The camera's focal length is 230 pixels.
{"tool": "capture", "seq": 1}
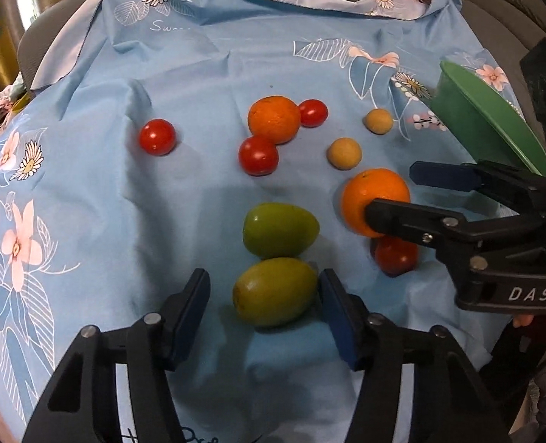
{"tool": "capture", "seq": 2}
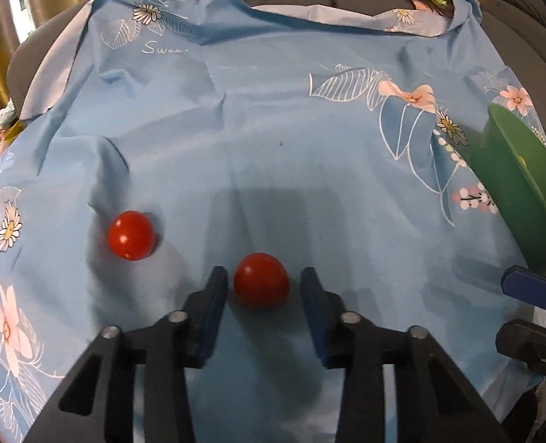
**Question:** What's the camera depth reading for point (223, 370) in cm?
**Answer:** Roughly 10.5 cm.

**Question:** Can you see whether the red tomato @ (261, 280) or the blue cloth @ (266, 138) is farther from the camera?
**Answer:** Looks like the blue cloth.

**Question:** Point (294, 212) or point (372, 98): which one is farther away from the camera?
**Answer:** Point (372, 98), I'd say.

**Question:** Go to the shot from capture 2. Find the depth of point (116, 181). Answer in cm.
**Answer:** Around 14.7 cm.

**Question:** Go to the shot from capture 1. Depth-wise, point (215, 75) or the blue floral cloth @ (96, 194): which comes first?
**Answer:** Going with the blue floral cloth @ (96, 194).

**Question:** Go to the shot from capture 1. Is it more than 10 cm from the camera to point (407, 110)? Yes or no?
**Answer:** yes

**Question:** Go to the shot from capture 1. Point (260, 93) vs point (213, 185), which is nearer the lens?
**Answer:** Point (213, 185), it seems.

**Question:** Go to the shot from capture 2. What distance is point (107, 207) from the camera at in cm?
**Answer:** 12.9 cm, roughly.

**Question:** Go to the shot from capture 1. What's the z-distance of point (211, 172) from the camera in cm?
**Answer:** Maybe 16.8 cm.

